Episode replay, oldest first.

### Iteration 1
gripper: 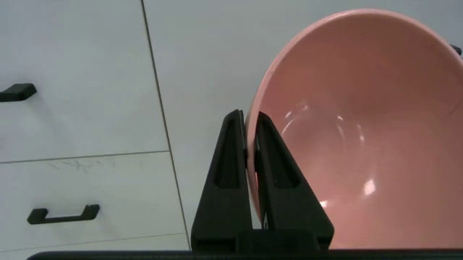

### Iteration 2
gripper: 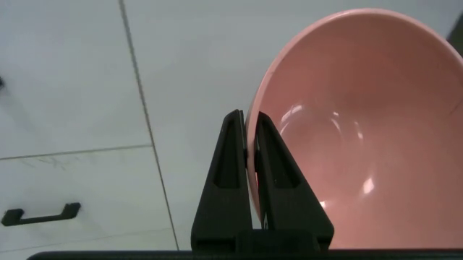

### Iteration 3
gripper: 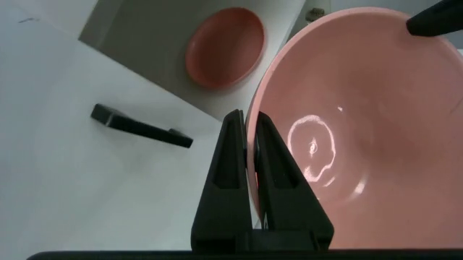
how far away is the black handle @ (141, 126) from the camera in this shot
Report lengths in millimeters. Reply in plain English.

From the look of it, the black handle @ (141, 126) is 195mm from the camera.

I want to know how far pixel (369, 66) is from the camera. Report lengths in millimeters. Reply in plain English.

From where the picture was taken, pixel (369, 66) is about 145mm away.

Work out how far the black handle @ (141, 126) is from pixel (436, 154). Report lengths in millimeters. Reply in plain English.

A string stretched from the black handle @ (141, 126) to pixel (436, 154) would measure 207mm.

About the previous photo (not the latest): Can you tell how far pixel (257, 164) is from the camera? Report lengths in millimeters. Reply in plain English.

The distance from the camera to pixel (257, 164) is 94mm.

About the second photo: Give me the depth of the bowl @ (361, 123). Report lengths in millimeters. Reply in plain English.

The z-distance from the camera to the bowl @ (361, 123) is 168mm.

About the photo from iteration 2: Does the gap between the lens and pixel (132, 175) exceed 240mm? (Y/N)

Y.

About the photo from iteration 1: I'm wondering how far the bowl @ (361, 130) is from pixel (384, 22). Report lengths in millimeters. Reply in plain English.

Pixel (384, 22) and the bowl @ (361, 130) sit about 79mm from each other.

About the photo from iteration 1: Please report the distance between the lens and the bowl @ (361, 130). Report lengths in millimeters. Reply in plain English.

From the look of it, the bowl @ (361, 130) is 177mm from the camera.

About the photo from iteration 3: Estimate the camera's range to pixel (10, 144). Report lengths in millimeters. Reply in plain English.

The z-distance from the camera to pixel (10, 144) is 137mm.

